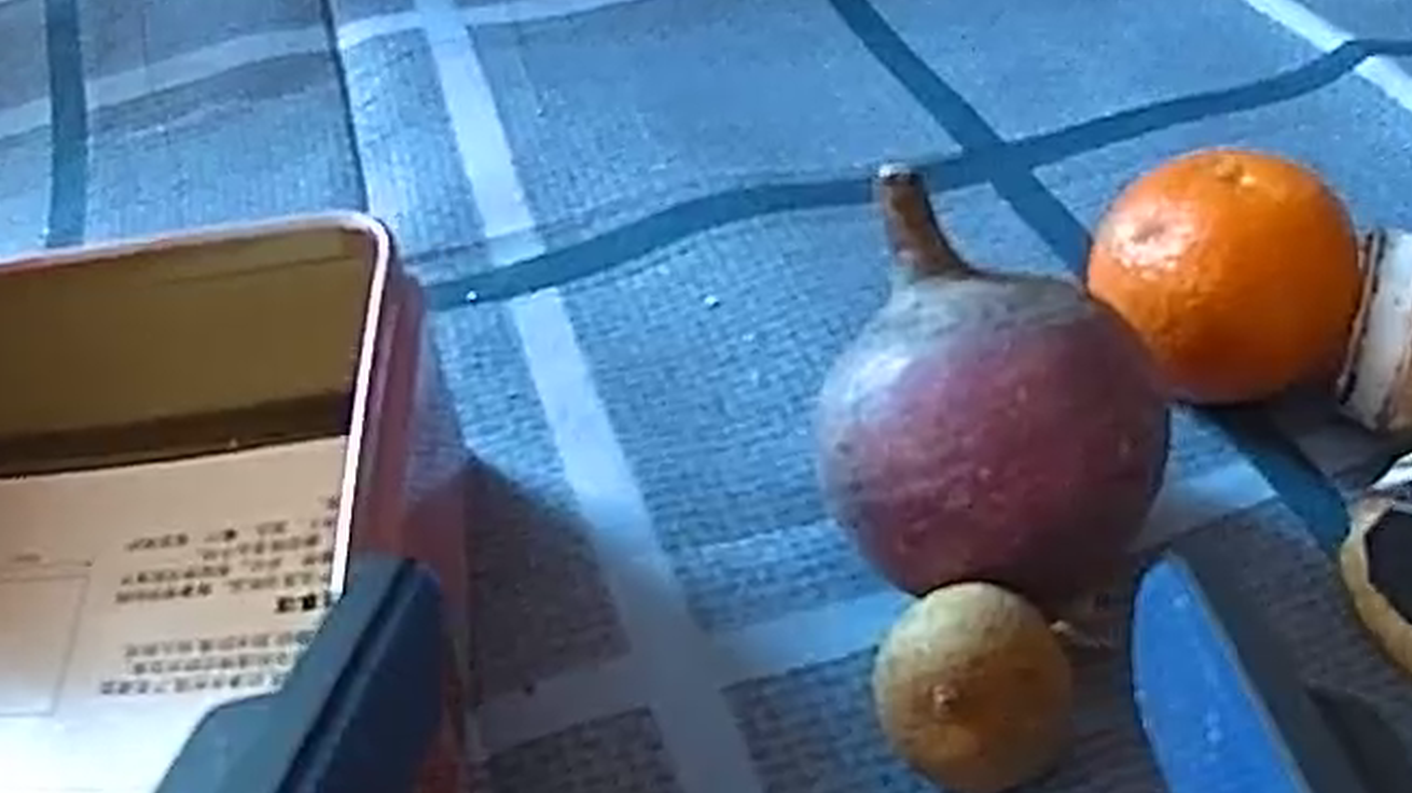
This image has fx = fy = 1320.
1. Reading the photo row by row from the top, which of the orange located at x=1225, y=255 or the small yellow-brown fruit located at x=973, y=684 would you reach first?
The orange.
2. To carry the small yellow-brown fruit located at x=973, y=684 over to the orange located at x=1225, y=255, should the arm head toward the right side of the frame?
Yes.
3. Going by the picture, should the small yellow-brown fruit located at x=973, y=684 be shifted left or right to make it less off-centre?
Left.
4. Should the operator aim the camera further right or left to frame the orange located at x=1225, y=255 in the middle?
Right.
